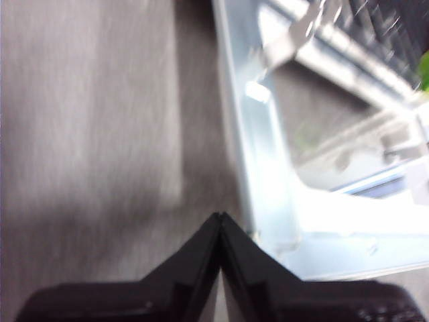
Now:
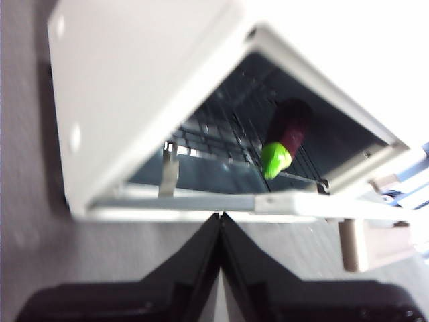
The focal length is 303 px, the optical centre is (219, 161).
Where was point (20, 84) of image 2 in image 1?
out of view
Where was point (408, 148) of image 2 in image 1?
out of view
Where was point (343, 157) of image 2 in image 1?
out of view
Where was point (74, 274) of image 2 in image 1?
[183, 61]
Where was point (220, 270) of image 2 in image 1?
on the gripper
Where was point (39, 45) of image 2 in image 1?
out of view
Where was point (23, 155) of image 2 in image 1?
out of view
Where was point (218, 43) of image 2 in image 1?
out of view
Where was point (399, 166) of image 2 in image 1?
out of view
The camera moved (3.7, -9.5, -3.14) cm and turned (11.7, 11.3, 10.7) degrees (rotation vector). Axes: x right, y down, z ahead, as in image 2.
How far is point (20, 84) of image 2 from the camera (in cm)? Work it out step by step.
Same point in image 1: out of view, so can't triangulate
Depth ≈ 27.7 cm
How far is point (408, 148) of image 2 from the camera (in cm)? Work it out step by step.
Same point in image 1: out of view, so can't triangulate
Depth ≈ 33.1 cm
